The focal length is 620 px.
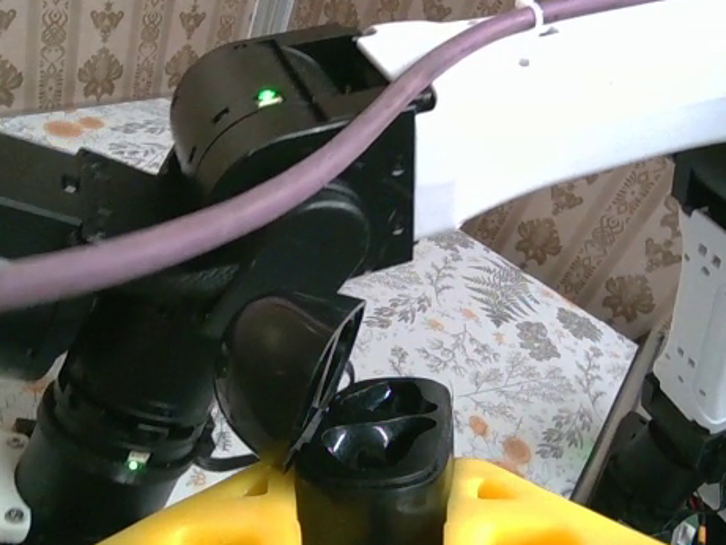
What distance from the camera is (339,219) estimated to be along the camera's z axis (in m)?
0.167

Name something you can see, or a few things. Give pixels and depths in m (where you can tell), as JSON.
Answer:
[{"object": "charging case", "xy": [374, 519], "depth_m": 0.072}, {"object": "purple cable", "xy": [303, 181]}]

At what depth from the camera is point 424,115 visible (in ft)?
0.574

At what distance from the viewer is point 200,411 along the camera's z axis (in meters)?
0.220

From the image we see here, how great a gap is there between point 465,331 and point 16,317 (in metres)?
0.538

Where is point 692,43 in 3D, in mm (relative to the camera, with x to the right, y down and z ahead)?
(112, -78, 206)

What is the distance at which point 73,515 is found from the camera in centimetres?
21.2

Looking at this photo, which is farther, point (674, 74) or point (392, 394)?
point (674, 74)

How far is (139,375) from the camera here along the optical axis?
0.201 metres

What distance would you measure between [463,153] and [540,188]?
0.143 feet

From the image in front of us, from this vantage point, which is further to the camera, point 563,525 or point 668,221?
point 668,221

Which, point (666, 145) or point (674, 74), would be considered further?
point (666, 145)

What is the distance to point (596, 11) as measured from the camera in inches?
8.43

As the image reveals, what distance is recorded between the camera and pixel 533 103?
19.4 cm

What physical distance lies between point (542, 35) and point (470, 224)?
2.359ft

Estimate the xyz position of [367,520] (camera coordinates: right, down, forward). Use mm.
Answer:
(1, 29, 72)

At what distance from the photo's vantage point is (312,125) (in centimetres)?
16.3

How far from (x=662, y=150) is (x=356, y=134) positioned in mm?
137
